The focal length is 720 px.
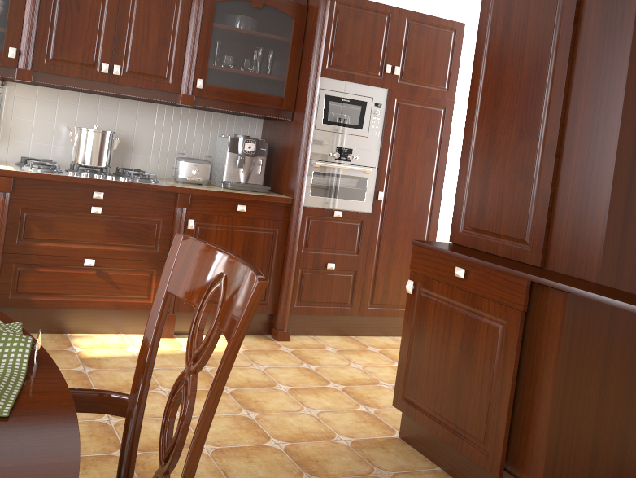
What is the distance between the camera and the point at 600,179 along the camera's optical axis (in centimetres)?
235

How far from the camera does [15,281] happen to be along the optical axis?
3532 mm

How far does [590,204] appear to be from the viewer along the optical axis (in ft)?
7.83

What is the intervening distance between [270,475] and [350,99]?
238 centimetres

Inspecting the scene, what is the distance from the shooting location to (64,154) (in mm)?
4069

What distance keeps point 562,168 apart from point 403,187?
202 cm

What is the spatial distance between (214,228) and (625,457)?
2.27 meters

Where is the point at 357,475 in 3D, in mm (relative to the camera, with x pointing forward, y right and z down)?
(2618, 134, 812)

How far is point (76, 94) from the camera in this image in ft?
13.2

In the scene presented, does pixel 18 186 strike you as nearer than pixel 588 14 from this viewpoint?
No

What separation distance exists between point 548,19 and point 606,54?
287 mm

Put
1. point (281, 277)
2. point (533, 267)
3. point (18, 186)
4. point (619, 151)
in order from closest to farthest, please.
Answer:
point (619, 151)
point (533, 267)
point (18, 186)
point (281, 277)

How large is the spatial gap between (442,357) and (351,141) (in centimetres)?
188

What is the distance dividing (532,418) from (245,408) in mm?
1195

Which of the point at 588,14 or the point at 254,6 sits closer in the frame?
the point at 588,14

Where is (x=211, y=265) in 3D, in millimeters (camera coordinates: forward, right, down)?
(1045, -154, 38)

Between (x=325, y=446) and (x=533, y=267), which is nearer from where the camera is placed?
(x=533, y=267)

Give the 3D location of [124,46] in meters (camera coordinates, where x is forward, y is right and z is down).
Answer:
(3.67, -1.02, -1.01)

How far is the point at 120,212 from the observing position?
3.70 metres

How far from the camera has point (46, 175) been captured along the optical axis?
3461 millimetres

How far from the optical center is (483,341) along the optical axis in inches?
99.4

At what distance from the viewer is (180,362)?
11.6ft

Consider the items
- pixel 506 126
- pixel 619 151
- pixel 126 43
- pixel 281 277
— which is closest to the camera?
pixel 619 151
